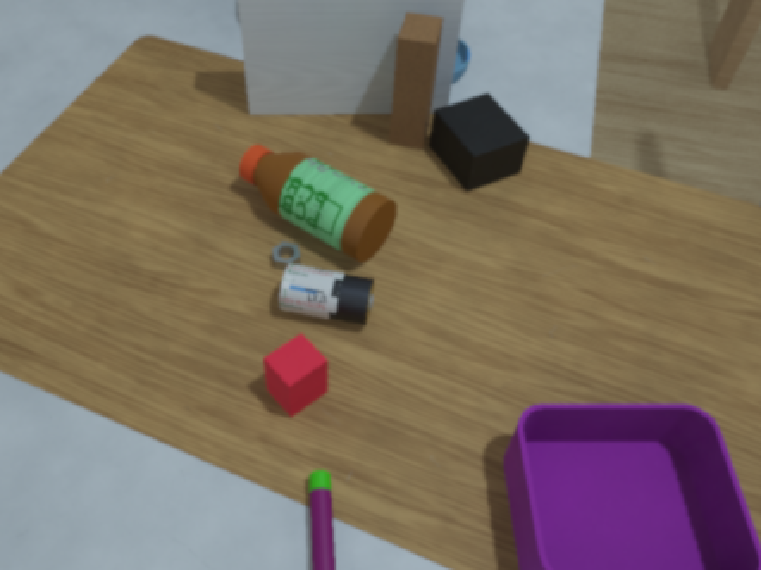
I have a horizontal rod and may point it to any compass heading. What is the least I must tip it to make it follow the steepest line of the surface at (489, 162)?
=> ~90°
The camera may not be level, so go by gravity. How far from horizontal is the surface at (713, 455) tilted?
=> ~89°
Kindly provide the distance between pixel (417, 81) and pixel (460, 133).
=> ~2 inches
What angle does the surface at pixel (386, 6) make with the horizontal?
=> ~90°
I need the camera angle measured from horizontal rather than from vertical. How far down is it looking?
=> ~52°
